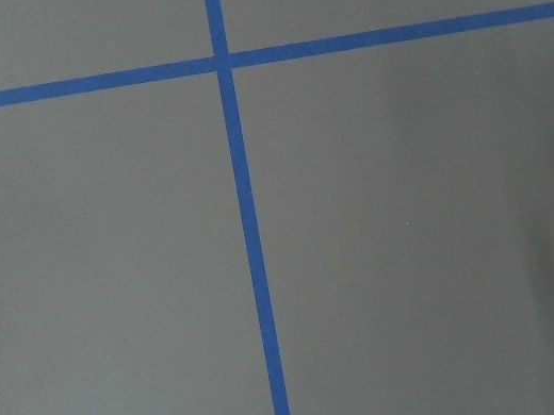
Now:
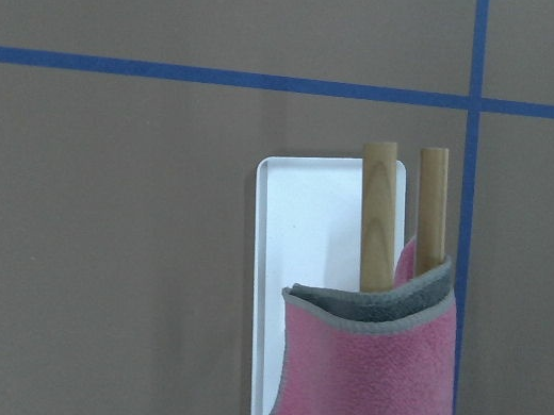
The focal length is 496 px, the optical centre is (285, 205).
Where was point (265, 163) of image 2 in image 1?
out of view
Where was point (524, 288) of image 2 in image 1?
out of view
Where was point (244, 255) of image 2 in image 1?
out of view
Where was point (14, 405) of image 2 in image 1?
[418, 367]
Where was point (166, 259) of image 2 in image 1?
[524, 200]
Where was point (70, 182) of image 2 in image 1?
[421, 147]
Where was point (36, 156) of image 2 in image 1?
[387, 130]
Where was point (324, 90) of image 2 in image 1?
out of view
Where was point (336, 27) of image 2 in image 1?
out of view
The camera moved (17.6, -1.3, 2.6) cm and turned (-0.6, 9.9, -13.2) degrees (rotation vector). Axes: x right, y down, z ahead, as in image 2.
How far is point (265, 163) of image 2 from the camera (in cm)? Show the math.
Same point in image 1: out of view, so can't triangulate
Depth ~ 33.7 cm
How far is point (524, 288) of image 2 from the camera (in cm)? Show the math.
Same point in image 1: out of view, so can't triangulate
Depth ~ 38.4 cm
